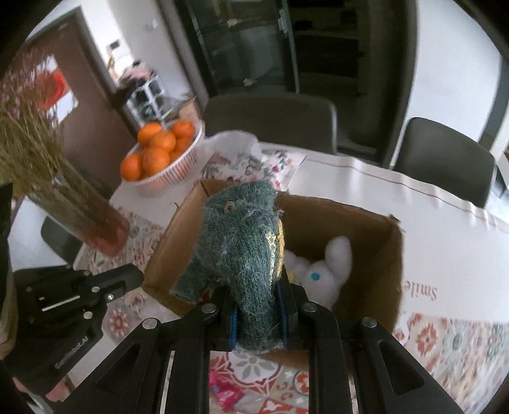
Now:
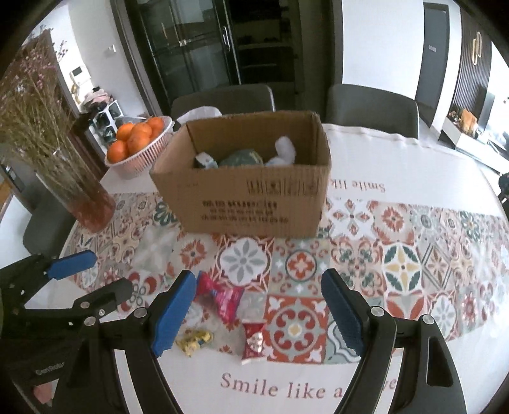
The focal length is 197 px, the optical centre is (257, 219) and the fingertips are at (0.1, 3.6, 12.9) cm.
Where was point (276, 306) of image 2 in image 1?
[271, 408]
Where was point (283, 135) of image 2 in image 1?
[342, 236]
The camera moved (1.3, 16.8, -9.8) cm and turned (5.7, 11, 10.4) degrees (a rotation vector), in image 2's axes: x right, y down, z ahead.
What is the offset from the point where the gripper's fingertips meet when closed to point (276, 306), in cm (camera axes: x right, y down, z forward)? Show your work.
Match in image 1: (271, 408)
Lens distortion: too large to triangulate
Depth ~ 26.4 cm
Right of the camera ~ 2.7 cm
Down from the camera ~ 12.7 cm
Offset = (right, down, depth) - fingertips = (2.7, 12.7, 26.4) - (0.1, 3.6, 12.9) = (2.6, 9.1, 13.5) cm
Is that point where the fingertips would close? no
